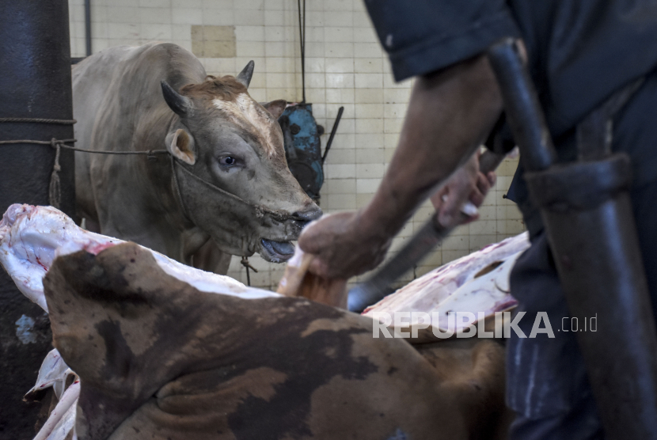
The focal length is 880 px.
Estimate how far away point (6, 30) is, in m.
1.793
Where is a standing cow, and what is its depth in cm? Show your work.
Position in the image: (199, 165)
Edge pixels: (73, 72), (291, 245)
Size in the image = √((291 - 73)² + (245 - 72)²) = 278 px
Actual size ≈ 73.8 cm
Depth = focal length · actual size / size in the image = 880 · 73.8 / 278 = 233.6 cm
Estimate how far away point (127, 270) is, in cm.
117.1
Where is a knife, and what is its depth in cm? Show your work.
Position in the image: (411, 252)
Edge pixels: (354, 310), (504, 155)
Size in the image = √((504 - 354)² + (310 - 155)²) = 216 px
Actual size ≈ 29.5 cm
Depth = focal length · actual size / size in the image = 880 · 29.5 / 216 = 120.2 cm
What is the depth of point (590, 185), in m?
0.879
